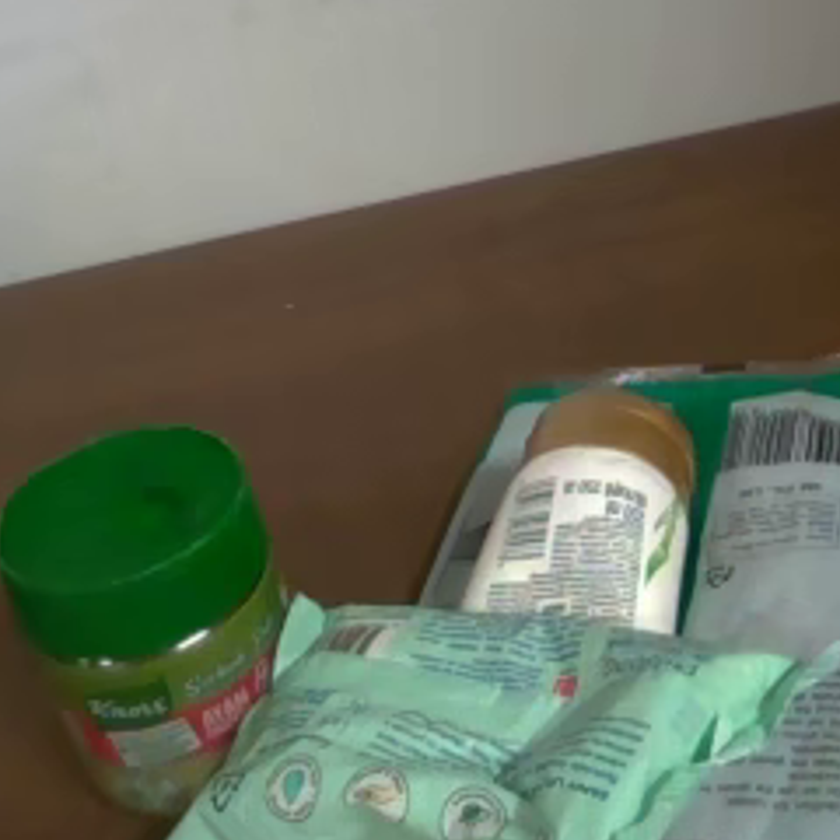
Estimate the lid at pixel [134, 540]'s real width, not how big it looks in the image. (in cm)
~6.1 cm.
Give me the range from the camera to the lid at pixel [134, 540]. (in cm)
~26.9 cm.
